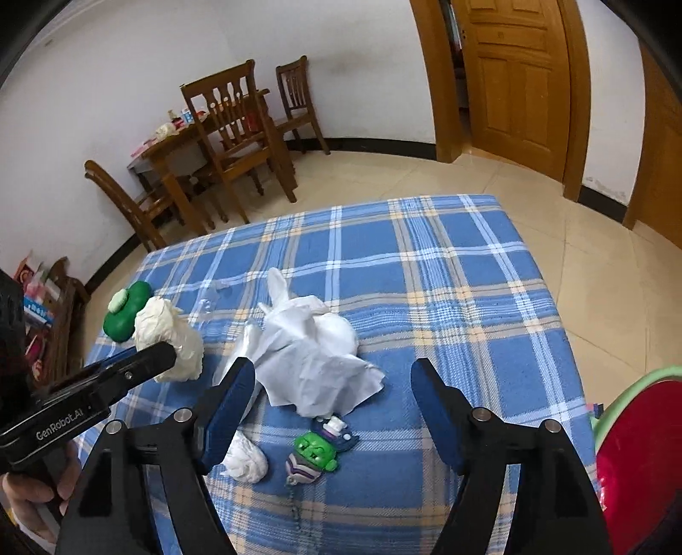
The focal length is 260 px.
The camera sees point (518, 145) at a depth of 49.4 inches.
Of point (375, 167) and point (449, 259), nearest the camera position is point (449, 259).
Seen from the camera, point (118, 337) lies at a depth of 9.7 inches.
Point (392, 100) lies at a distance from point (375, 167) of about 20.4 inches.
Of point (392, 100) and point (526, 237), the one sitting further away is point (392, 100).
